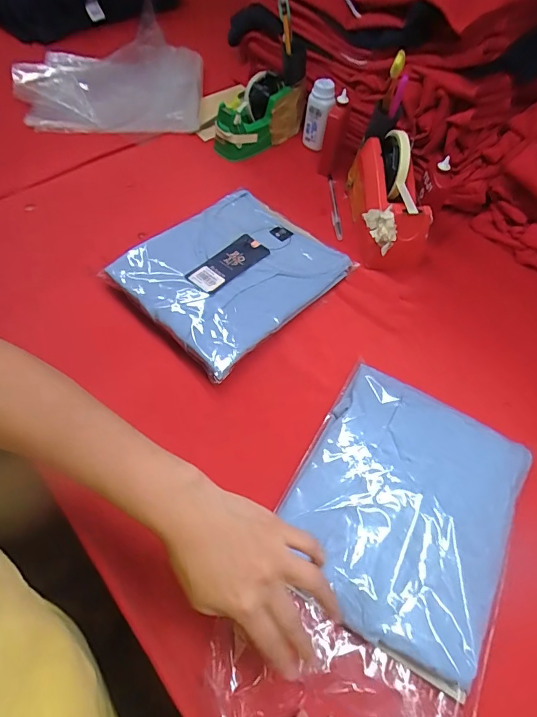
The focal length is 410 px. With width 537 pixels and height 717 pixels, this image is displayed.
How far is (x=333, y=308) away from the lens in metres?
0.548

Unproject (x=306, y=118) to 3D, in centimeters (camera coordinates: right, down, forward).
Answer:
(6.3, -39.9, 68.5)

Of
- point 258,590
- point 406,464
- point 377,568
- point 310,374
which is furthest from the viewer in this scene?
point 310,374

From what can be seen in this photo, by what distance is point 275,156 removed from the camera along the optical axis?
0.713 m

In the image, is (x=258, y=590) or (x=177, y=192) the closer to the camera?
(x=258, y=590)

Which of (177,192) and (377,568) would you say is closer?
(377,568)

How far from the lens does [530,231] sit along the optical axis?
59.7cm

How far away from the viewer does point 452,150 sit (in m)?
0.605

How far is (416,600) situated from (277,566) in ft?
0.483

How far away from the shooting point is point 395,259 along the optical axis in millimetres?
576

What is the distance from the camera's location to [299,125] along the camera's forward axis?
2.367 feet

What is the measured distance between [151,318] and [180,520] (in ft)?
0.888

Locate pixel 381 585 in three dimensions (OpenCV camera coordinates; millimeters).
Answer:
(99, 198, 360)

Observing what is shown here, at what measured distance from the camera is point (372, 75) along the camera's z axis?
0.668 meters

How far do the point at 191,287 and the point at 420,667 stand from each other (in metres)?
0.437

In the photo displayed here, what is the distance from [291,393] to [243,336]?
0.087m

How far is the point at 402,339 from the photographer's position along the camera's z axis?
0.542 metres

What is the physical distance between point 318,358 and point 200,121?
1.669ft

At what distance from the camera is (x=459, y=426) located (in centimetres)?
44.1

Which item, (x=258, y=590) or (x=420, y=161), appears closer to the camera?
(x=258, y=590)

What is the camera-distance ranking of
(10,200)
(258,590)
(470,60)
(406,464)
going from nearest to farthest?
(258,590)
(406,464)
(470,60)
(10,200)

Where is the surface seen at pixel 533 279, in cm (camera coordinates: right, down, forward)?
(38.6, -11.5, 60.0)

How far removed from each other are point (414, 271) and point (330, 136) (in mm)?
248
